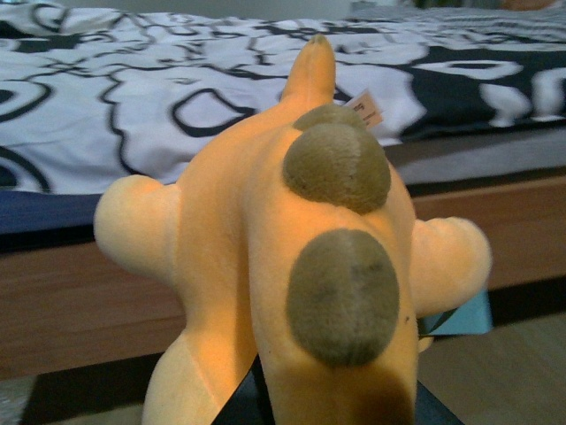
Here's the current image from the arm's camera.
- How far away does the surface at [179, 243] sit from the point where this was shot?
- 128 mm
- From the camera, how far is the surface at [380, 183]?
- 65 mm
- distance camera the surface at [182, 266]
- 127 mm
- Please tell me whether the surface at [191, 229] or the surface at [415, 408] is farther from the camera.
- The surface at [191, 229]
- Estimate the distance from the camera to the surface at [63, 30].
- 904 mm
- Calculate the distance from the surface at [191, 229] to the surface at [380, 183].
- 79 mm
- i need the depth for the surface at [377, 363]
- 55 mm
